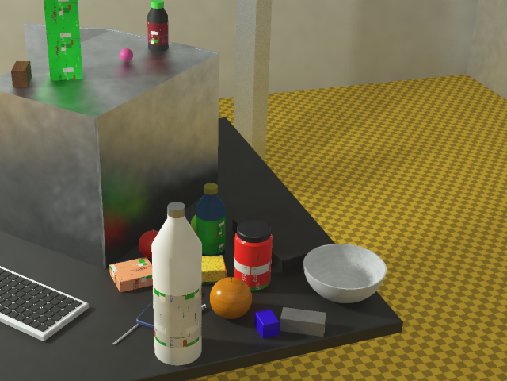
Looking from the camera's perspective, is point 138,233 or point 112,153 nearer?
point 112,153

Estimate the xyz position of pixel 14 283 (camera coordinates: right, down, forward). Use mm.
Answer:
(-491, 192, 1770)

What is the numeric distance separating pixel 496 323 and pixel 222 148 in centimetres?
134.1

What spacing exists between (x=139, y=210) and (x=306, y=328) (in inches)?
19.17

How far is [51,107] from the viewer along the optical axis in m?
1.739

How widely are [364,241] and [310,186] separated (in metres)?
0.524

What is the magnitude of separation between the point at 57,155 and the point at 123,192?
16.2cm

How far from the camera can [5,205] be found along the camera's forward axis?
1.937 metres

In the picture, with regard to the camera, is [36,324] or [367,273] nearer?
[36,324]

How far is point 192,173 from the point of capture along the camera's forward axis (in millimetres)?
2088

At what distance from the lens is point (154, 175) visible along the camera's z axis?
6.344ft

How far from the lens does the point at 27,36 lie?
2214mm

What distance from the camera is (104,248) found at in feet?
6.028

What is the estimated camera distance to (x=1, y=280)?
1.781m

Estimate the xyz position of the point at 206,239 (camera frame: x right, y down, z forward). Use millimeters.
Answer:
(-103, 106, 1877)

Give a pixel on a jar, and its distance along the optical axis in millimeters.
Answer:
(253, 254), 1753 millimeters

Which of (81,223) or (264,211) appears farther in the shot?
(264,211)

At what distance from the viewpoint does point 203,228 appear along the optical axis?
1867 mm
